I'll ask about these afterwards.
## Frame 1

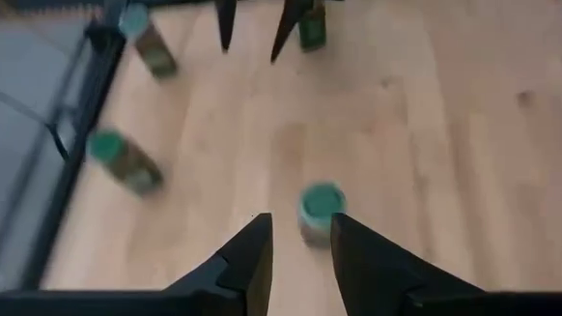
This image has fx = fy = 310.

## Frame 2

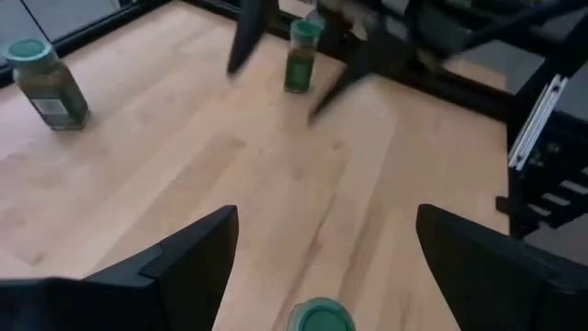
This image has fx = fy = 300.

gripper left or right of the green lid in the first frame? right
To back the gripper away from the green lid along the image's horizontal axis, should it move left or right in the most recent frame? right
